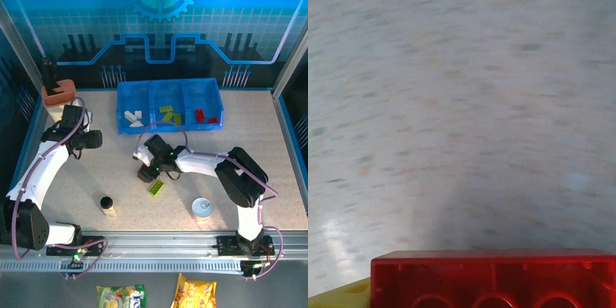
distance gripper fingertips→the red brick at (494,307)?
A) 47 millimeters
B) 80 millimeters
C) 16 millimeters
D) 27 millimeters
C
